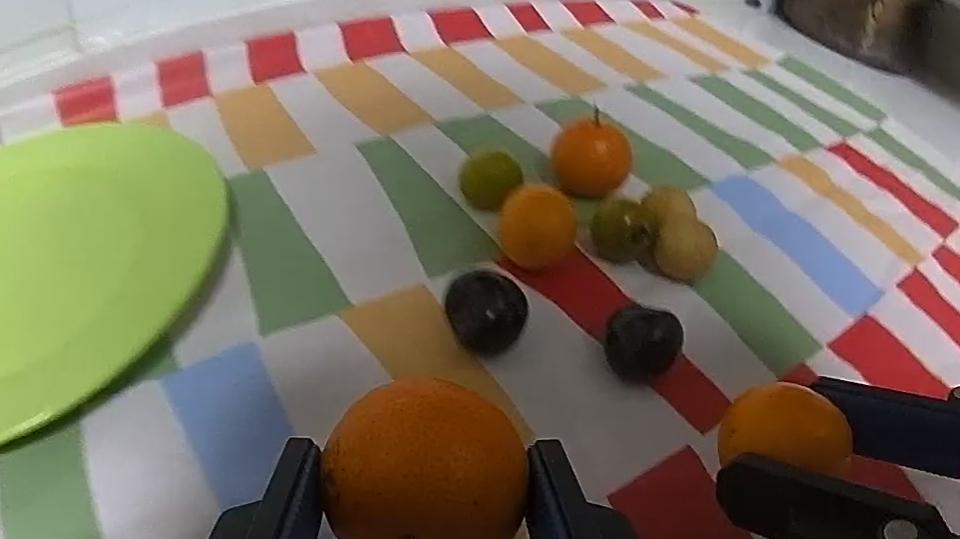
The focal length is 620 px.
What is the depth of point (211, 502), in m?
0.173
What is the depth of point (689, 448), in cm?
18.9
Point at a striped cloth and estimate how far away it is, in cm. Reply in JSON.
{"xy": [881, 321], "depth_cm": 23.3}
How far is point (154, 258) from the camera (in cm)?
23.8
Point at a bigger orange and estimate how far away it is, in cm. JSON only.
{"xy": [425, 476], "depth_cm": 10.6}
